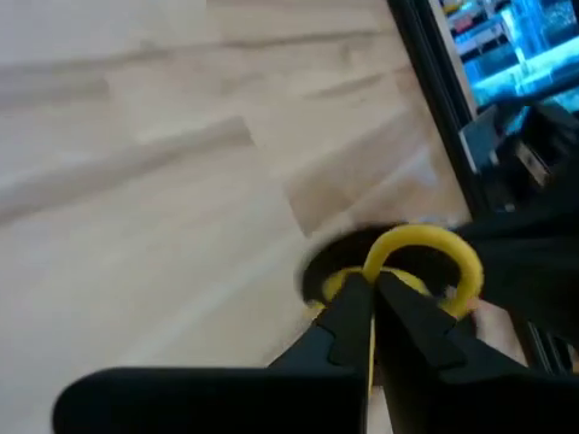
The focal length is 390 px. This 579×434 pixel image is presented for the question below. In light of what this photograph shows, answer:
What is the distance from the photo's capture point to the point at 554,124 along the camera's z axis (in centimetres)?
18.8

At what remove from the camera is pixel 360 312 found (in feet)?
0.246

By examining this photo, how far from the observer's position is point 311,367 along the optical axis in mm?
57

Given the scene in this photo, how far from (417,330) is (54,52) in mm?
190

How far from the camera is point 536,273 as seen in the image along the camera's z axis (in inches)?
5.53

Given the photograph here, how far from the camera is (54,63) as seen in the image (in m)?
0.177

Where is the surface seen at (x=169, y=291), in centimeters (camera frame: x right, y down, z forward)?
(-5.6, 3.5, 19.0)

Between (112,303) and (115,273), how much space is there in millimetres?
13

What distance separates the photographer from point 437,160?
1.424 ft

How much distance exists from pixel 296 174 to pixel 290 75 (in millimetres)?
76

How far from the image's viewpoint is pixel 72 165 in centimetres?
17.3

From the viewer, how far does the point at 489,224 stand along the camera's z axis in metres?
0.157

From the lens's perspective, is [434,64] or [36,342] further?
[434,64]

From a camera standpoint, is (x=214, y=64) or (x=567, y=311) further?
(x=214, y=64)

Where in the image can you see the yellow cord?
[374, 257]

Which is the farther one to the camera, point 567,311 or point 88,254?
point 88,254

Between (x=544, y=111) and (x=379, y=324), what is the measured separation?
178mm

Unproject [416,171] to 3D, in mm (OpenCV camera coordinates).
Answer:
(131, -46, 392)
